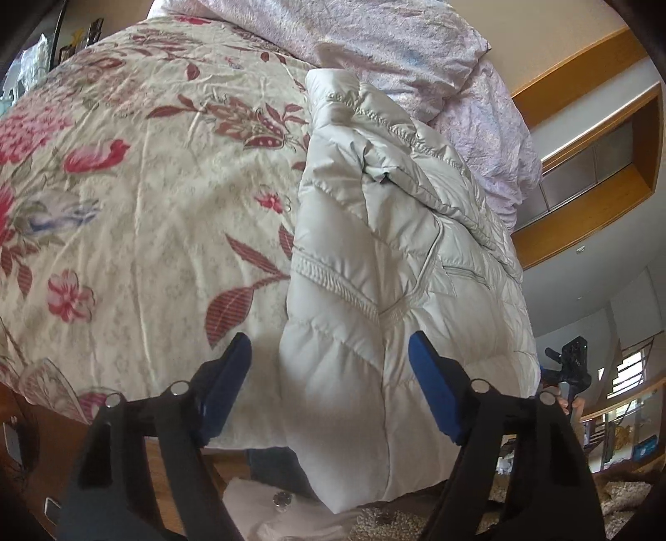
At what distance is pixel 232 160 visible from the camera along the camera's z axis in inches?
6.26

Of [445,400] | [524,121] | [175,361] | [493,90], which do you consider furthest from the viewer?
[524,121]

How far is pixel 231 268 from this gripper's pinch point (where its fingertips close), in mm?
66

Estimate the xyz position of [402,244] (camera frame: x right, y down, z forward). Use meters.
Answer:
(0.058, -0.022, 0.204)

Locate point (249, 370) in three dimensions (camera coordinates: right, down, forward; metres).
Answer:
(-0.041, 0.049, 0.116)

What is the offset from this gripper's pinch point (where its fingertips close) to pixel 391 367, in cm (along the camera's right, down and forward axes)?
(3.4, 2.0, 0.5)

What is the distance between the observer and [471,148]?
1.696 feet

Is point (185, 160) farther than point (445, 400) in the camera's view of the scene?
Yes

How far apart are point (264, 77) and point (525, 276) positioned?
6.779 feet

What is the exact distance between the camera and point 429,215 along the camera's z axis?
250 millimetres

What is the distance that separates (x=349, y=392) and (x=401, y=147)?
26.2cm

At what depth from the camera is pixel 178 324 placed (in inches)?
4.04

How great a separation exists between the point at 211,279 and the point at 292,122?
18.9 centimetres

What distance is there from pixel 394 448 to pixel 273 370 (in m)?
0.080

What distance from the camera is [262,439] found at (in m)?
0.105

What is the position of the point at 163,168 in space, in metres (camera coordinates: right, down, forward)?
(-0.104, -0.063, 0.123)

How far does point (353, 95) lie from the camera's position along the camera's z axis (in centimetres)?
23.2

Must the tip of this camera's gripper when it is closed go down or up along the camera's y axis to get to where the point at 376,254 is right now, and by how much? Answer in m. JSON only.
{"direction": "up", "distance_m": 0.046}

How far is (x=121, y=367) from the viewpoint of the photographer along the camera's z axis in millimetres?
76

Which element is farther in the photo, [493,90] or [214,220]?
[493,90]

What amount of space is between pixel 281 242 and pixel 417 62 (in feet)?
1.595

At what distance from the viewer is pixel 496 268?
1.243ft

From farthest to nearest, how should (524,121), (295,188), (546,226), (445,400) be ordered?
1. (546,226)
2. (524,121)
3. (295,188)
4. (445,400)

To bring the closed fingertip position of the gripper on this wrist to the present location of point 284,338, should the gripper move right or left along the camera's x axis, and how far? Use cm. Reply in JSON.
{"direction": "left", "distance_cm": 2.3}

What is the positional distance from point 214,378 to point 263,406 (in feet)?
0.152

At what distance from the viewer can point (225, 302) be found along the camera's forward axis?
0.123m

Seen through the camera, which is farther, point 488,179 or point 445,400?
point 488,179
